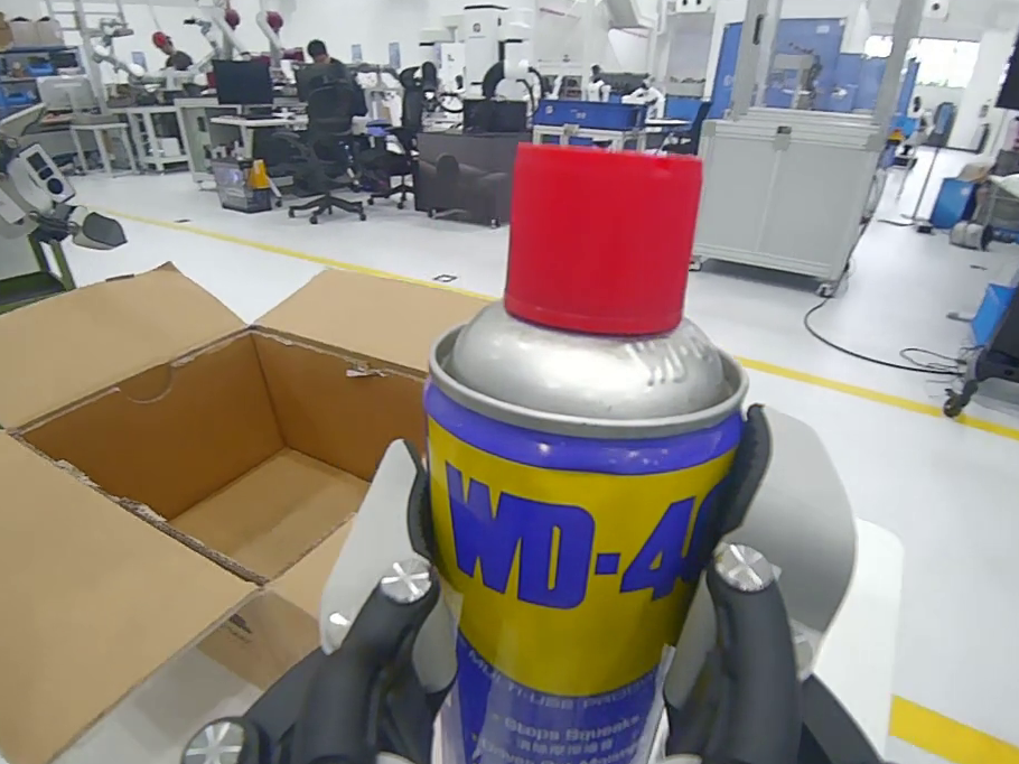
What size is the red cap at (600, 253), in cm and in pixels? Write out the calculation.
Real span ≈ 2.7 cm
Edge pixels: (593, 333), (610, 153)
Span in the image = √((610 - 593)² + (333 - 153)²) = 181 px
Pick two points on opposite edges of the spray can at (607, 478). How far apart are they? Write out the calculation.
Real span ≈ 5.2 cm
Edge pixels: (428, 461), (716, 489)
Span in the image = √((716 - 428)² + (489 - 461)²) = 289 px
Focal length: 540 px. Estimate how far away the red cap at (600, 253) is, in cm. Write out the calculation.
Distance from the camera = focal length · real span / span in the image = 540 · 2.7 / 181 = 8.1 cm
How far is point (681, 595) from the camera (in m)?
0.10
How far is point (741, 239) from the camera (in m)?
3.23
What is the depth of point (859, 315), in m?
2.88
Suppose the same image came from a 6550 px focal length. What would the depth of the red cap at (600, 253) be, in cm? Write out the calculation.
Distance from the camera = focal length · real span / span in the image = 6550 · 2.7 / 181 = 97.7 cm
